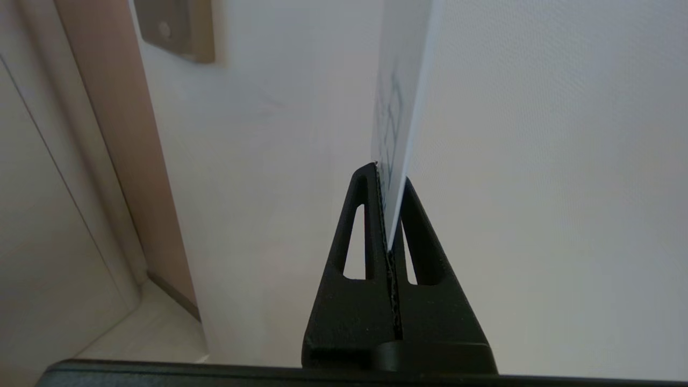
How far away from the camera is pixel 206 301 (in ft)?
2.189

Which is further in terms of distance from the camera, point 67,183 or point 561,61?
point 67,183

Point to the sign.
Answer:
(402, 102)

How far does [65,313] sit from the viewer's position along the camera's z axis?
78.0cm

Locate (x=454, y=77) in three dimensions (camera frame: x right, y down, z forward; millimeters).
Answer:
(64, -69, 202)

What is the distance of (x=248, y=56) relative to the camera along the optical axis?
10.92 inches

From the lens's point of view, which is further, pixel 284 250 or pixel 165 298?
pixel 165 298

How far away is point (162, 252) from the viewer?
871 mm

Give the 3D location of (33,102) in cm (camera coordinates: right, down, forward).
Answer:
(-50.8, -15.2, 55.6)

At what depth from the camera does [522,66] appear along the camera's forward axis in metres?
0.181

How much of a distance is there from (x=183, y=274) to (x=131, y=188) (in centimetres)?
25.7

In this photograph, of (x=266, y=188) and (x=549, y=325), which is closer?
(x=549, y=325)

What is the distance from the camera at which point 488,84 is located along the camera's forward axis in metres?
0.195

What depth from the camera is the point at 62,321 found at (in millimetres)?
782

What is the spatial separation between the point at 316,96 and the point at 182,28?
0.418ft

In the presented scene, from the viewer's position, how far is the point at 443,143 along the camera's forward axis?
0.230 metres

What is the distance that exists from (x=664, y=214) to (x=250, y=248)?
409 millimetres

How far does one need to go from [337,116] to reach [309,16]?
71 millimetres
